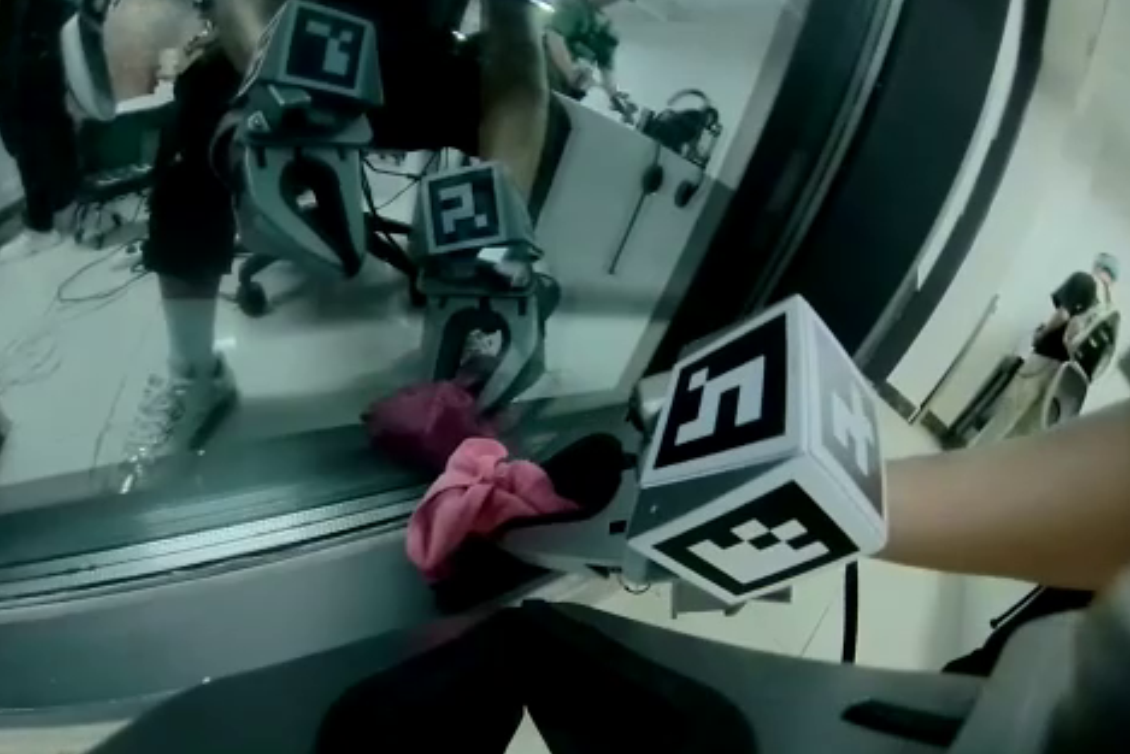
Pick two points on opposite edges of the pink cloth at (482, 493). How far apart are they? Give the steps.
Actual span ≈ 8.6 cm
Edges: (407, 531), (538, 465)
Apparent span = √((538 - 407)² + (531 - 465)²) = 147 px
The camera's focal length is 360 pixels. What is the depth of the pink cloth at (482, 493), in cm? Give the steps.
Depth = focal length · actual span / apparent span = 360 · 8.6 / 147 = 21.1 cm
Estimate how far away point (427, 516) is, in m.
0.193
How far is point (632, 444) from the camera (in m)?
0.189
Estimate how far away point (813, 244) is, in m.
0.250
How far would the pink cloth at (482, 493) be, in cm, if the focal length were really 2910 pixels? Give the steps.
Depth = focal length · actual span / apparent span = 2910 · 8.6 / 147 = 170.2 cm
